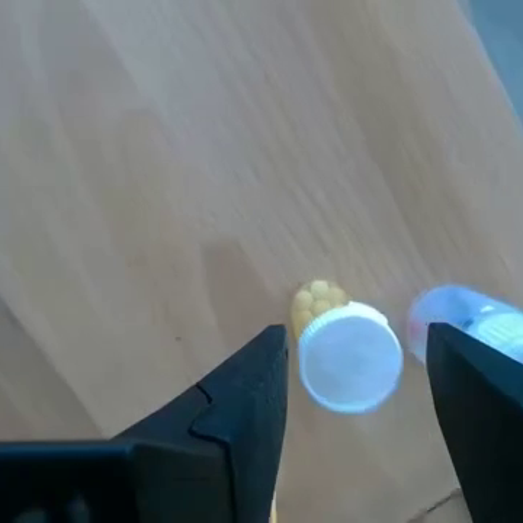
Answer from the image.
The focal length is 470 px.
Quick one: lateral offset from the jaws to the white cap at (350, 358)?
Close to 0.3 cm left.
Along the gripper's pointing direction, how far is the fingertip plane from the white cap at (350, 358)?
Looks like 0.5 cm.
